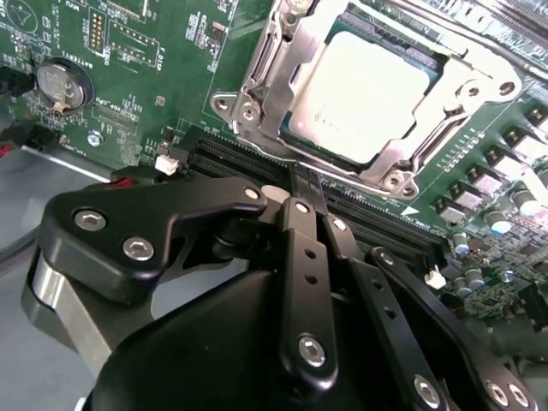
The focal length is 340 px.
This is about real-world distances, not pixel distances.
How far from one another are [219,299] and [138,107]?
111 mm

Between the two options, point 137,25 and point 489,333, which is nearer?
point 137,25

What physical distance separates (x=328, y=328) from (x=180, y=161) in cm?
10.4

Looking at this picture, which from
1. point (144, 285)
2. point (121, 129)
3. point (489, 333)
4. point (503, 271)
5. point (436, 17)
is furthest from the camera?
point (489, 333)

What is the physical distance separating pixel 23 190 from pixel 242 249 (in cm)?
11.5

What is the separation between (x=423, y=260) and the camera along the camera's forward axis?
0.582ft

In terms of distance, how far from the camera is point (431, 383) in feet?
0.222

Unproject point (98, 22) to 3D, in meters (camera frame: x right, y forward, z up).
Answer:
(-0.068, 0.130, 0.070)

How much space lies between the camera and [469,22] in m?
0.110

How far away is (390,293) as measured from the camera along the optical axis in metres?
0.093

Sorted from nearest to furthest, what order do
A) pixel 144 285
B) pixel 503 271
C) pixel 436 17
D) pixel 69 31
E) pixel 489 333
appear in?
pixel 144 285 → pixel 436 17 → pixel 69 31 → pixel 503 271 → pixel 489 333

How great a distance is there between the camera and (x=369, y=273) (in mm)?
97

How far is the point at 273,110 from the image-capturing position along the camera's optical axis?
0.134 m

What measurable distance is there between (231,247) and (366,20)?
8.8 centimetres

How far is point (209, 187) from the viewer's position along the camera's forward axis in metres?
0.105

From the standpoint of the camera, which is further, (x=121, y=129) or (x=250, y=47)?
(x=121, y=129)

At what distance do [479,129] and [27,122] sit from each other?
0.655 ft

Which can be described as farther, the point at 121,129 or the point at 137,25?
the point at 121,129

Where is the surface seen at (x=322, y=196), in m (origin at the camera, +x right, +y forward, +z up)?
(0.020, 0.139, 0.003)

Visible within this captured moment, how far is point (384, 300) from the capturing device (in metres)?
0.089

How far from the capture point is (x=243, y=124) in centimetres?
14.3

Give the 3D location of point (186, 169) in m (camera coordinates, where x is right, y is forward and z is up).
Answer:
(-0.040, 0.154, 0.016)

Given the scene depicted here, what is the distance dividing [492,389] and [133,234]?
88 mm
